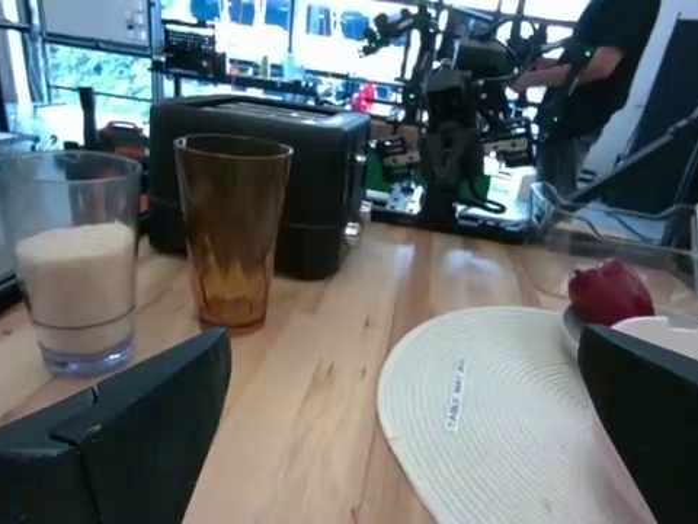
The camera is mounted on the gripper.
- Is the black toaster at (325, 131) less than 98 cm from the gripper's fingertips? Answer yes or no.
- yes
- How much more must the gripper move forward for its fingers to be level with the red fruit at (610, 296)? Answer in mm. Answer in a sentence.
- Depth-wise, along the approach, the red fruit at (610, 296) lies in front of the fingers by 320 mm.
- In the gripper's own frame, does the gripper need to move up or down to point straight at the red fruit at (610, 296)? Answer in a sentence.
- To aim directly at the red fruit at (610, 296), the end effector must shift, in its own frame, down.
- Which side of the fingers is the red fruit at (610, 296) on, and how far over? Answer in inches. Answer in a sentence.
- The sideways correction needed to align the end effector with the red fruit at (610, 296) is 8.9 in right.
